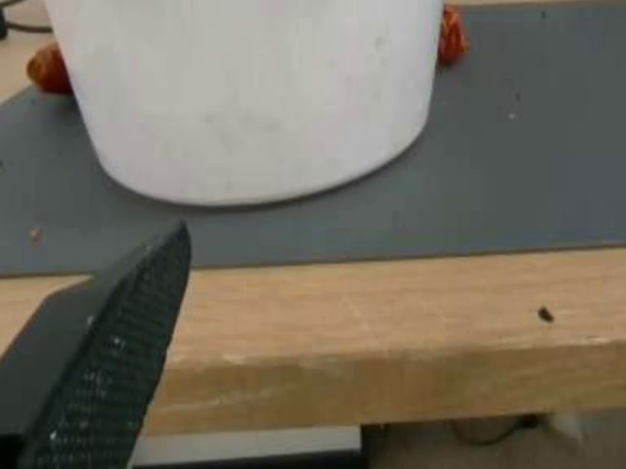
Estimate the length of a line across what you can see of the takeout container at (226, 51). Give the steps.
True span ≈ 17.4 cm
Edges: (66, 64), (438, 36)
Apparent span = √((438 - 66)² + (64 - 36)²) = 373 px
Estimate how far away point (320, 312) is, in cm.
18.8
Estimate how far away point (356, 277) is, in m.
0.202
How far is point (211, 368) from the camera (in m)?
0.173
